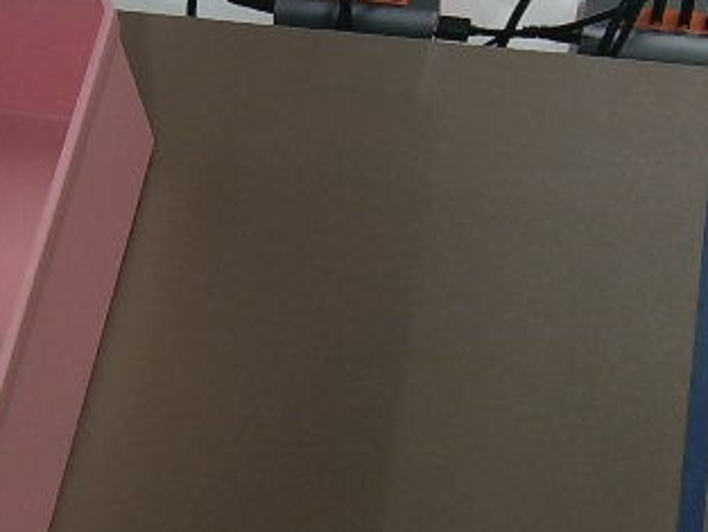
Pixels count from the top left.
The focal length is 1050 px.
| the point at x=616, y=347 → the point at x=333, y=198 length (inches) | 6 |
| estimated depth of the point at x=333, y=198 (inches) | 19 |
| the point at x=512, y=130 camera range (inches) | 19 |
